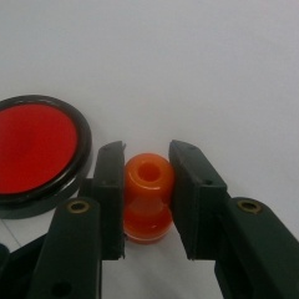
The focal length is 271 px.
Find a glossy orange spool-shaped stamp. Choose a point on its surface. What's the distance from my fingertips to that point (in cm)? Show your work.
Where the fingertips would meet: pixel (143, 169), depth ≈ 11.2 cm
Glossy orange spool-shaped stamp: pixel (146, 197), depth ≈ 8.9 cm
Ahead = object depth - fingertip depth = 8.9 - 11.2 = -2.3 cm
Right of the fingertips ≈ -0.1 cm
Down from the fingertips ≈ 0.7 cm
Total distance = √(ahead² + right² + down²) = √((-2.3)² + (-0.1)² + 0.7²) = 2.4 cm
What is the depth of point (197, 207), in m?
0.074
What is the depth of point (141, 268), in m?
0.107
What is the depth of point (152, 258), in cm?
10.9
